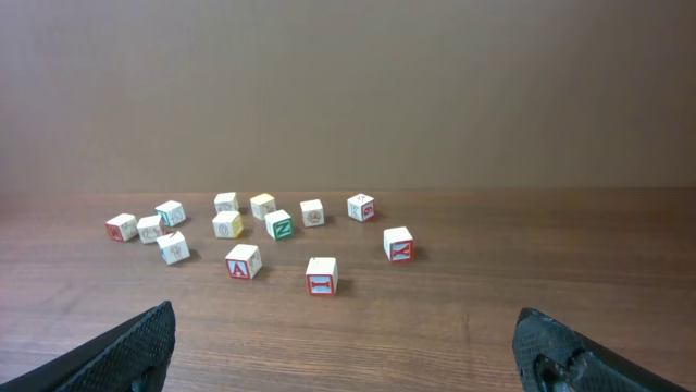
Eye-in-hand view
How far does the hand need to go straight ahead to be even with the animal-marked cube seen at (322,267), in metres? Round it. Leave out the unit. 0.25
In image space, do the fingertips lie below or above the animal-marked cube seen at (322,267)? below
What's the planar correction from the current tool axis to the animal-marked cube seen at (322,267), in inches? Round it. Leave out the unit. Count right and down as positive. (-1, 6)
